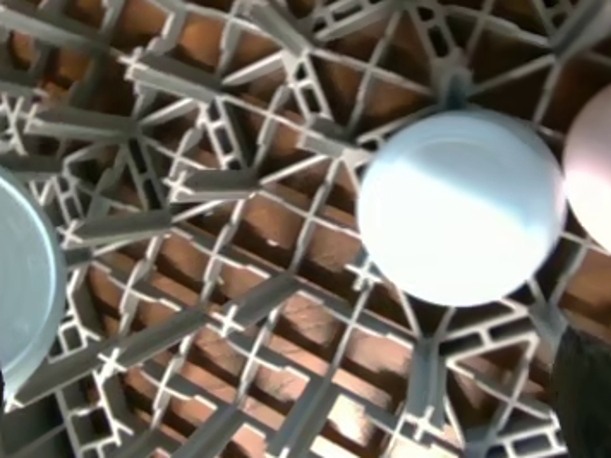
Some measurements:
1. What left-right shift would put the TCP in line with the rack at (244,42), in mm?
Approximately 17 millimetres left.
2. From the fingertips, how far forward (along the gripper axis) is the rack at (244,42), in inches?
Something like 8.8 inches.
